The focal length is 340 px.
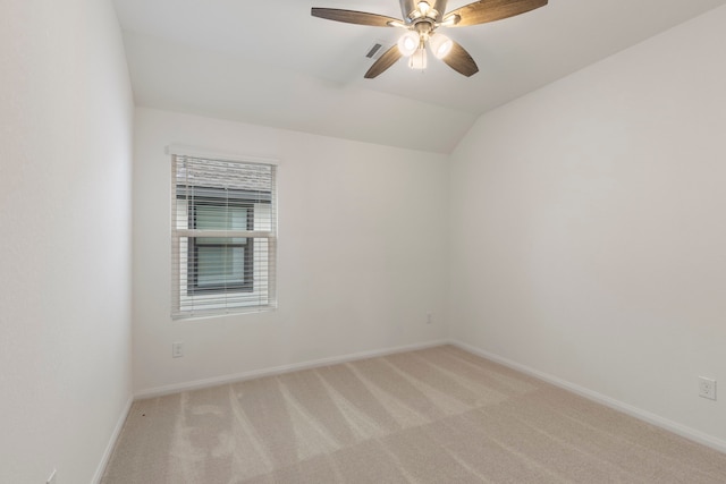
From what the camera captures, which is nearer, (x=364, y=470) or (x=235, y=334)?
(x=364, y=470)

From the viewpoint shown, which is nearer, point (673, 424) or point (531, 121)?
point (673, 424)

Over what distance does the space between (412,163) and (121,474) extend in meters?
3.60

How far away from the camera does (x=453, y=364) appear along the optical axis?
11.3 feet

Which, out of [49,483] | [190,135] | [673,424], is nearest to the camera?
[49,483]

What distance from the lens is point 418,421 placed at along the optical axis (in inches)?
93.2

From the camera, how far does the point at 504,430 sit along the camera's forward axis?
2.26 m

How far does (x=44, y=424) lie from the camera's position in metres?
1.14

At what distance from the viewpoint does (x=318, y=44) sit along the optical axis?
2.41 metres

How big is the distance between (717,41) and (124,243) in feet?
13.3

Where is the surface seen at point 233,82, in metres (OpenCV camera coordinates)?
(-1.04, -1.28, 2.69)

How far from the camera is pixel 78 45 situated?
142 centimetres

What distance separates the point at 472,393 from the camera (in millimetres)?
2793

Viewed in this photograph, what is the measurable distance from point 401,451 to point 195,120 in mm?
2961

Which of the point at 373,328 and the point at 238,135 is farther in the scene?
the point at 373,328

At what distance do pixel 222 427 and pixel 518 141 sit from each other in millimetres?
3517

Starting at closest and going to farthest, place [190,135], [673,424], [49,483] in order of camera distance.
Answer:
[49,483] < [673,424] < [190,135]

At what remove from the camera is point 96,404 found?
172cm

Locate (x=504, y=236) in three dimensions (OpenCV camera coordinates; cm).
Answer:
(146, -6, 348)

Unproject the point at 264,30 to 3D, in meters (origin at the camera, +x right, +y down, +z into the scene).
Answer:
(-0.65, -1.41, 2.24)

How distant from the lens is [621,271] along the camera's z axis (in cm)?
255

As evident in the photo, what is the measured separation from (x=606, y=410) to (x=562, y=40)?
2.74 metres

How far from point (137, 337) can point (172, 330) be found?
245 mm
